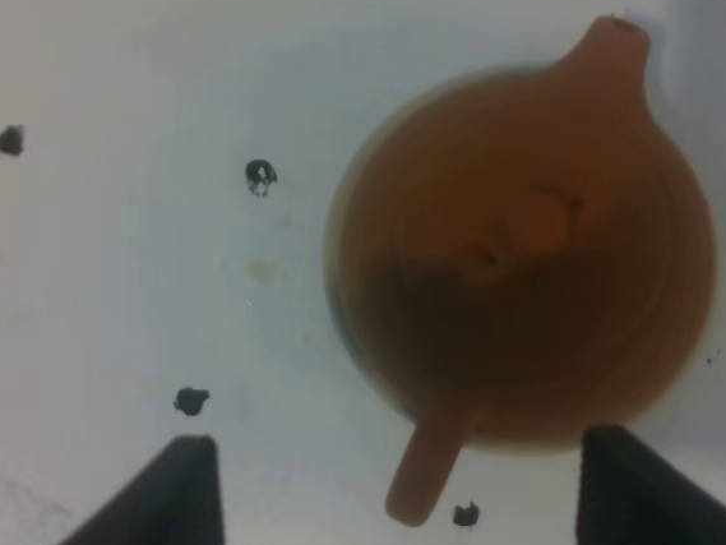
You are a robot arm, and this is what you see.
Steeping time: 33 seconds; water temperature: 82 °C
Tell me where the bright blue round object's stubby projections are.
The round object is brown, not blue; its projections are at the upper right and lower left.

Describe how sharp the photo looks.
The photo is rather soft, with the dark shapes at the bottom edge especially blurry.

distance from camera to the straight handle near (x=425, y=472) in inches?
6.6 inches

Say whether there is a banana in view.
No, there is no banana.

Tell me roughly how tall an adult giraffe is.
An adult giraffe is roughly 4.3 to 5.5 metres tall.

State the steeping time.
33 seconds

